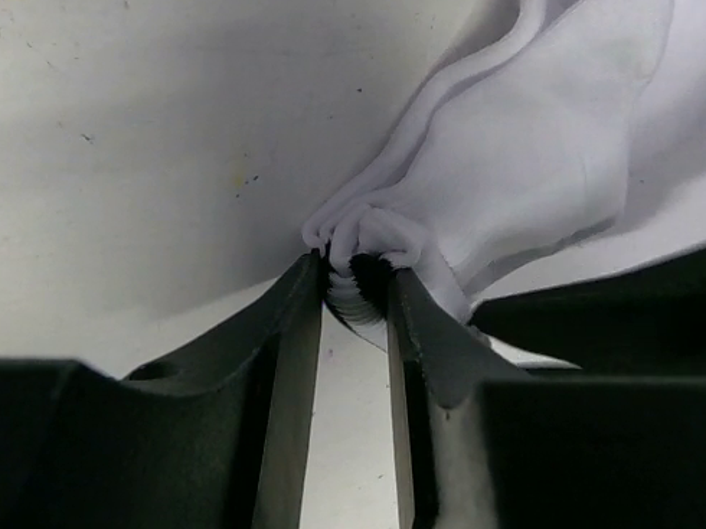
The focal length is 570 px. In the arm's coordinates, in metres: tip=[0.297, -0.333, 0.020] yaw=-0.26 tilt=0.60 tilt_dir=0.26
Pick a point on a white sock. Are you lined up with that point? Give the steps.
White sock: at (662, 28)
Spot straight below the gripper: (353, 267)
Gap right in the picture ≈ 0.101 m
Gap up in the picture ≈ 0.050 m
Picture right, in the arm's axes = (cos(yaw), sin(yaw)) = (cos(-0.26), sin(-0.26)) = (0.966, -0.257)
Picture up, in the arm's axes = (-sin(yaw), cos(yaw)) = (0.257, 0.966)
Move = gap right × picture right + gap up × picture up = 0.101 × (0.966, -0.257) + 0.050 × (0.257, 0.966) = (0.110, 0.022) m
Goal = tip + move = (0.297, -0.333) + (0.110, 0.022) = (0.407, -0.311) m
Distance to move = √(0.110² + 0.022²) = 0.112 m
Lined up (within 0.02 m)? 0.112 ≥ 0.02, so no
